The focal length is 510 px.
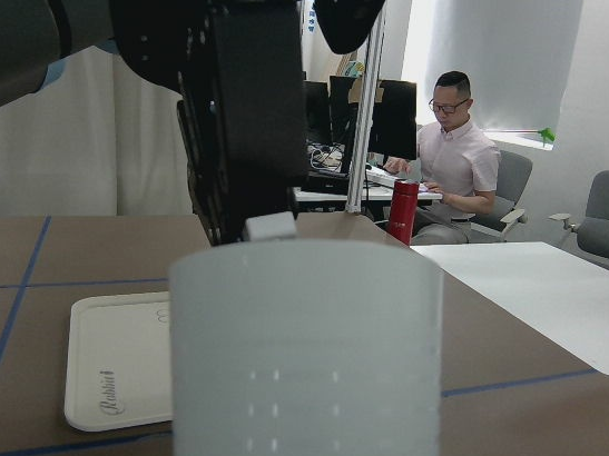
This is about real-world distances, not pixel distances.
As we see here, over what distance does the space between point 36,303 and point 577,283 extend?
128.9cm

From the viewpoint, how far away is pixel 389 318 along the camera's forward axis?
0.432 ft

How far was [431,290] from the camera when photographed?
0.473 feet

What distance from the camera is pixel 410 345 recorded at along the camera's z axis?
137 mm

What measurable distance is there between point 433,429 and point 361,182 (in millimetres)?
1289

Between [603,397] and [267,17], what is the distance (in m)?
0.73

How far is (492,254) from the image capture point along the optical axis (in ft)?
5.09

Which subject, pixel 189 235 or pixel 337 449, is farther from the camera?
pixel 189 235

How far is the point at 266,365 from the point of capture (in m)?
0.15

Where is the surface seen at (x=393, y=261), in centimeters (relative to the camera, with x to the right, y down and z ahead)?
(2.3, 0.9, 13.4)

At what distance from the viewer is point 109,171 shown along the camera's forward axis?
1740 millimetres

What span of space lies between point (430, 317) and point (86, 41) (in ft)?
0.86

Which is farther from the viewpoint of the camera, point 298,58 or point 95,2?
point 95,2

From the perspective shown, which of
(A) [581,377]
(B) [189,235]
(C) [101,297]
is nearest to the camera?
(A) [581,377]

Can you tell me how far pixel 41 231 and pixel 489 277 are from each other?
1.09 m

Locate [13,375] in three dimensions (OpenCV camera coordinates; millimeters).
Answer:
(-351, 178, 614)

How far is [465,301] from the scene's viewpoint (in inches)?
37.49

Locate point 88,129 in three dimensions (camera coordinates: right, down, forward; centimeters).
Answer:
(-72.2, -32.9, 168.7)

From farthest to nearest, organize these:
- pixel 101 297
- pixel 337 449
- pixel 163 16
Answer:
pixel 101 297, pixel 163 16, pixel 337 449

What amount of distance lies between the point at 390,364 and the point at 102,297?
76.3cm

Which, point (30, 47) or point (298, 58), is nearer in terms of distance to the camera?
point (298, 58)

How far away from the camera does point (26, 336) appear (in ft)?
2.29

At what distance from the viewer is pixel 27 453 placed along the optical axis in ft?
1.64
